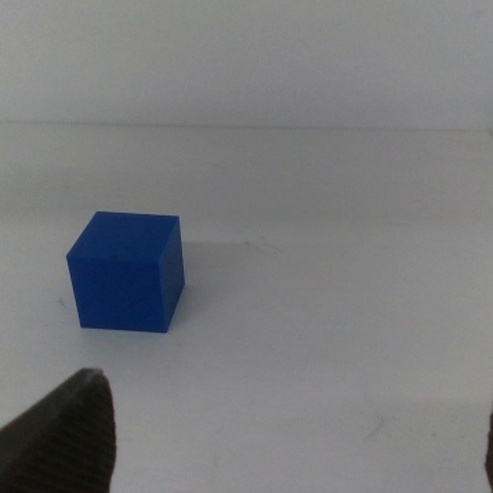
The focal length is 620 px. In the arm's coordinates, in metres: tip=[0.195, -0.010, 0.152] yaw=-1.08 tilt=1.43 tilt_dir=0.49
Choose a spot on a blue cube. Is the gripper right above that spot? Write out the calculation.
Blue cube: at (123, 274)
Spot straight below the gripper: below the picture
Offset right in the picture ≈ -0.087 m
Offset up in the picture ≈ 0.201 m
Picture right, in the arm's axes = (cos(yaw), sin(yaw)) = (cos(-1.08), sin(-1.08)) = (0.471, -0.882)
Picture up, in the arm's axes = (-sin(yaw), cos(yaw)) = (0.882, 0.471)
Move = offset right · picture right + offset up · picture up = -0.087 · (0.471, -0.882) + 0.201 · (0.882, 0.471) = (0.136, 0.171) m
Target = tip + move = (0.195, -0.010) + (0.136, 0.171) = (0.331, 0.161) m
Length of the move = √(0.136² + 0.171²) = 0.218 m
Lined up (within 0.02 m)? 0.218 ≥ 0.02, so no
